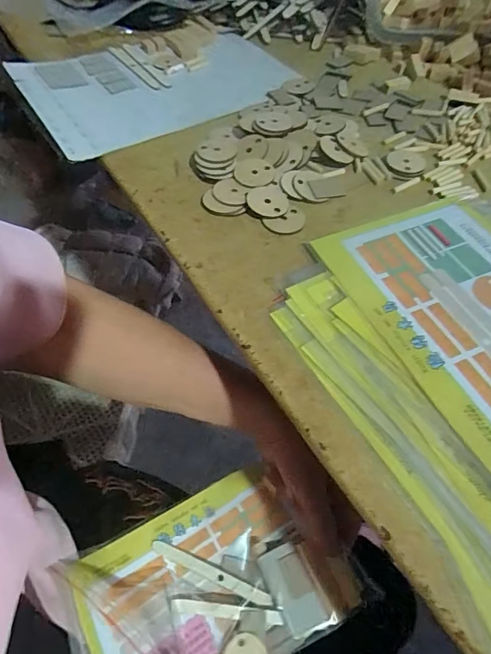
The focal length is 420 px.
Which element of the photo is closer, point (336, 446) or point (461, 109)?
point (336, 446)

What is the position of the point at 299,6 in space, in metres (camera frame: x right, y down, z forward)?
(0.071, -0.418, 0.543)

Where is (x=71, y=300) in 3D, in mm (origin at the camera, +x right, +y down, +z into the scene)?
(-126, -19, 305)

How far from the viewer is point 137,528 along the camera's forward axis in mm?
350

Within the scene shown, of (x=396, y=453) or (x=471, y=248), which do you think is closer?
(x=396, y=453)

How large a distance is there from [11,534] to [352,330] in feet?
0.732

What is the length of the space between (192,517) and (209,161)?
31.4 centimetres

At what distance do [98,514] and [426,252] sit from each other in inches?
13.59

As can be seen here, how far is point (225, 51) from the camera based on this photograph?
522 millimetres

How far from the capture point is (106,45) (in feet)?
1.698

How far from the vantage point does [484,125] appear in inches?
15.70

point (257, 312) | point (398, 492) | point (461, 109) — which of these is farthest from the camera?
point (461, 109)

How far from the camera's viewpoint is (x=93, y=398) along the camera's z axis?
1.040 m

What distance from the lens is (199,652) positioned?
320mm

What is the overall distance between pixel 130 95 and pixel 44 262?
25.2 centimetres

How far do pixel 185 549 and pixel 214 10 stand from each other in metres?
0.653

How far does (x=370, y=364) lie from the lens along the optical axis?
0.251 meters

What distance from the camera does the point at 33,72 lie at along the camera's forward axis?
0.472 m

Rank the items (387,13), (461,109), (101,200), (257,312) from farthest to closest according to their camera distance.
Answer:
(101,200), (387,13), (461,109), (257,312)

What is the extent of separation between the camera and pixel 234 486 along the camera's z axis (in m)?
0.395

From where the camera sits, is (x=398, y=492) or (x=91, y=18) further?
(x=91, y=18)

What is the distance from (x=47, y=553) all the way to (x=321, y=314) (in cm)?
24.3

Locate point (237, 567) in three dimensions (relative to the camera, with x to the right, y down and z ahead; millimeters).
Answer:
(-6, 206, 357)
